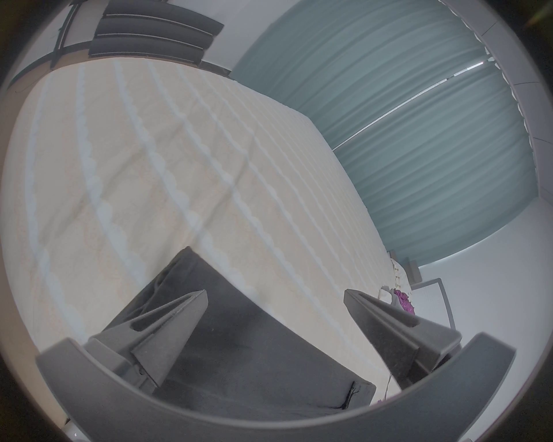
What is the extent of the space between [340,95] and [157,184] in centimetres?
165.3

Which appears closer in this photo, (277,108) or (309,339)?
(309,339)

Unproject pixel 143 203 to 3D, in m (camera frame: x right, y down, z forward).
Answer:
(-0.131, -0.018, 0.117)

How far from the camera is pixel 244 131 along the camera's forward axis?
0.953 ft

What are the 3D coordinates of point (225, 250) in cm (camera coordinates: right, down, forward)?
(-5.9, 3.3, 16.6)

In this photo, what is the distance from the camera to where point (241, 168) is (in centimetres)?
23.8

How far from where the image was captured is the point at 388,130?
1.019 meters

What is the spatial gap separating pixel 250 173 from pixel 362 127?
1449mm

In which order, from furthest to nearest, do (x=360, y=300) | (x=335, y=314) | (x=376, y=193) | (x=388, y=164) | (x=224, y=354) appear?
1. (x=376, y=193)
2. (x=388, y=164)
3. (x=335, y=314)
4. (x=224, y=354)
5. (x=360, y=300)

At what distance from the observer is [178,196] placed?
147 millimetres

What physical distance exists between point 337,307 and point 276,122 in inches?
22.93

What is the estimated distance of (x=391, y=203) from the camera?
4.200 feet

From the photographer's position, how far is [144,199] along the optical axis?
0.389ft

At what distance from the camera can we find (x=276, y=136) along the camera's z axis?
1.300 feet

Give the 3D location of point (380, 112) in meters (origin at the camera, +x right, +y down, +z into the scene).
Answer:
(0.939, -0.983, 0.979)

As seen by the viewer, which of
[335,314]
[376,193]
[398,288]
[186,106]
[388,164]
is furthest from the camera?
[376,193]

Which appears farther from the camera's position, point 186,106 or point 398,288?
point 398,288

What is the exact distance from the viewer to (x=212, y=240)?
0.159m

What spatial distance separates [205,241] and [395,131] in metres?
1.649

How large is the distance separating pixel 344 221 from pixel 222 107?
510mm

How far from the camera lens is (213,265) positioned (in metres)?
0.149

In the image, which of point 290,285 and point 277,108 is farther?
point 277,108

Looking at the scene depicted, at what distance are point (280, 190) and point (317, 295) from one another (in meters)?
0.210
